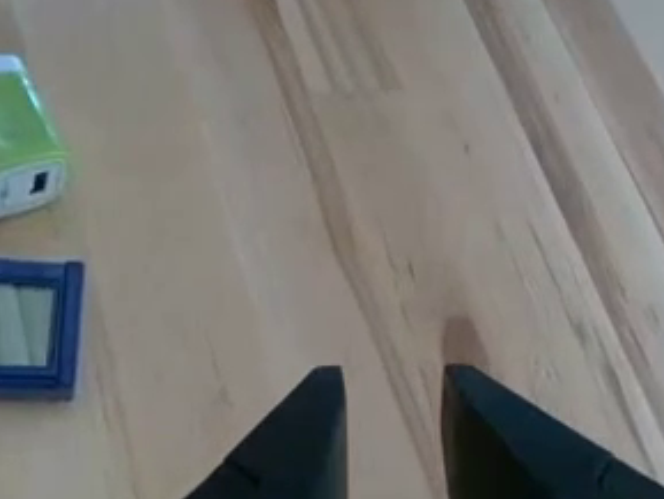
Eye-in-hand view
Prompt: For this image, is point <109, 490> less than 0.4 m away from the camera? True or false?
Response: true

Prompt: If you measured straight from point <132, 336> to point <348, 260> with a ruler, what would you get? Measure in m. No need to be exact. Number only.
Response: 0.07

Prompt: What's the straight distance from point <157, 329> over to point <260, 215>? Measure in m. No need to be exact. Number only.
Response: 0.05

Prompt: I'd like the distance from the camera to point <366, 325>. Measure in m. No need to be exact. Number only.
Response: 0.24

Prompt: Could you tell me how far apart point <366, 325> and point <161, 486> really are? Measure in m. No need to be exact. Number only.
Response: 0.08

Prompt: Which of these is closer to the viewer: point <161, 486> or point <260, 215>?
Response: point <161, 486>

Prompt: How far away from the viewer does point <157, 329> sit? Measure in m. No need to be exact. Number only.
Response: 0.22

